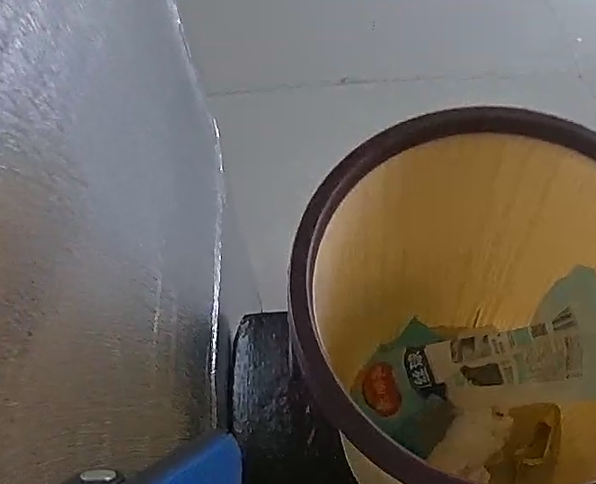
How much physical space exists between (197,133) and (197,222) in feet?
0.256

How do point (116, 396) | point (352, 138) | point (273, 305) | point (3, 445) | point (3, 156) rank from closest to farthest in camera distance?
point (3, 445)
point (3, 156)
point (116, 396)
point (273, 305)
point (352, 138)

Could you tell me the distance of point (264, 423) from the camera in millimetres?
578

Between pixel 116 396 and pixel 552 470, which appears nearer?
pixel 116 396

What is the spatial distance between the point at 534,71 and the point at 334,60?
15.22 inches

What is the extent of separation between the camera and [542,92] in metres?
1.147

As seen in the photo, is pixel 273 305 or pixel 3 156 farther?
pixel 273 305

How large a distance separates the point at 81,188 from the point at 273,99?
2.916 feet

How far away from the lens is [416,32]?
1.254 m

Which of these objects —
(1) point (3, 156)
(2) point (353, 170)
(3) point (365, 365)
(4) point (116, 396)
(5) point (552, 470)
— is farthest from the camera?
(3) point (365, 365)

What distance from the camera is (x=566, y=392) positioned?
0.453 m

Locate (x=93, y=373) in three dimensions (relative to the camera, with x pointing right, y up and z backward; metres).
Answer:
(-0.094, -0.056, -0.281)

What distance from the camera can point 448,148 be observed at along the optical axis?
404mm

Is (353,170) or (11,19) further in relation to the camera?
(353,170)

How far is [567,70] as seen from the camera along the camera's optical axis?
118.3cm

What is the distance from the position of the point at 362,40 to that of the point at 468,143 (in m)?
0.898

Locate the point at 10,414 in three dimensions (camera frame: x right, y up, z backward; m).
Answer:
(-0.099, -0.054, -0.201)

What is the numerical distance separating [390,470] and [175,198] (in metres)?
0.261

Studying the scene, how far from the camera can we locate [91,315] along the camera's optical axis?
0.290 meters

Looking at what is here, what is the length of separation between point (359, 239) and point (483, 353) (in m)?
0.145

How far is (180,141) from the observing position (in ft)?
1.615

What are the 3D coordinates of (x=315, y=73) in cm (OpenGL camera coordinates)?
(2.5, 31.0, -118.8)

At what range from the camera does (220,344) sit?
22.03 inches
